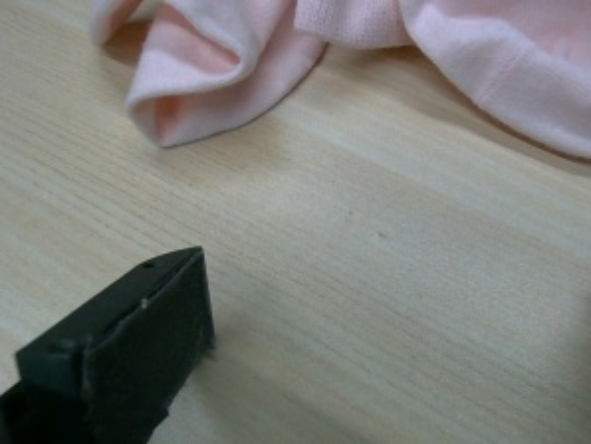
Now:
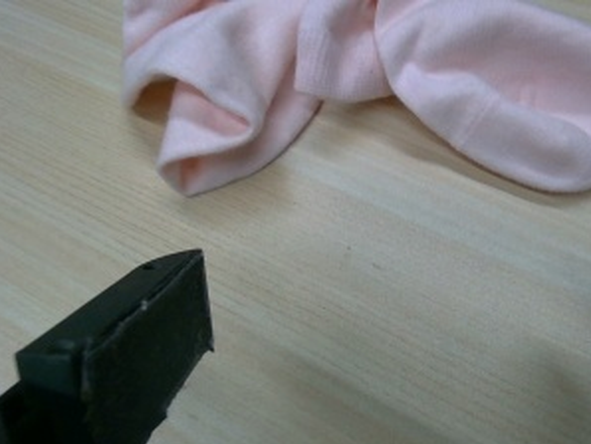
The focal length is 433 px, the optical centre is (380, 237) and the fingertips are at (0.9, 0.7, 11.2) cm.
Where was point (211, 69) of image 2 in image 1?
out of view
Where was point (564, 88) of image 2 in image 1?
out of view
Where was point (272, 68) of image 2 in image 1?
[269, 4]
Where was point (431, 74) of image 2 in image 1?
[454, 18]
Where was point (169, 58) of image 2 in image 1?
out of view
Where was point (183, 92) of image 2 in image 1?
[162, 20]
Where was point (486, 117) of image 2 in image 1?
[517, 68]
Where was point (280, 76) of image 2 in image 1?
[278, 15]
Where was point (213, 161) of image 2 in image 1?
[194, 106]
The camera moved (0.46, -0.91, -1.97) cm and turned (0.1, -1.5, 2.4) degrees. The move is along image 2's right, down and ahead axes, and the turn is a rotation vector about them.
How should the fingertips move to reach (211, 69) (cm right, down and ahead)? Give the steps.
In image 1: out of view, so can't triangulate
Estimated depth ≈ 13.2 cm
Right of the camera = (x - centre x) × depth / focal length = (211 - 380) × 13.2 / 433 = -5.2 cm
Down from the camera = (y - centre y) × depth / focal length = (69 - 237) × 13.2 / 433 = -5.1 cm
Offset = (right, down, depth) - fingertips = (-5.2, -5.1, 13.2) - (0.9, 0.7, 11.2) = (-6.1, -5.8, 2.0) cm
Would the fingertips close on that exact spot? no
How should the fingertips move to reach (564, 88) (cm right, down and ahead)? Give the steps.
In image 1: out of view, so can't triangulate
Estimated depth ≈ 13.7 cm
Right of the camera = (x - centre x) × depth / focal length = (564 - 380) × 13.7 / 433 = 5.8 cm
Down from the camera = (y - centre y) × depth / focal length = (88 - 237) × 13.7 / 433 = -4.7 cm
Offset = (right, down, depth) - fingertips = (5.8, -4.7, 13.7) - (0.9, 0.7, 11.2) = (4.9, -5.4, 2.5) cm
Would the fingertips close on that exact spot? no
